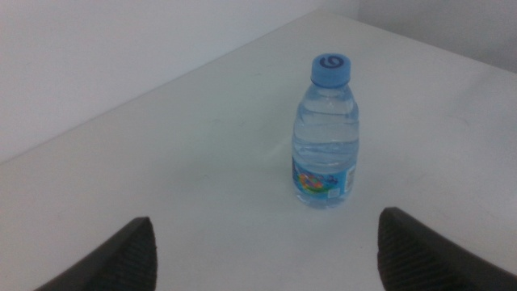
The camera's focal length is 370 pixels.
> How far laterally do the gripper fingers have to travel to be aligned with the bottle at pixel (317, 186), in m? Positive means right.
+0.056
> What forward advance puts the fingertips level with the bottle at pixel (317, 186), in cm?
23.4
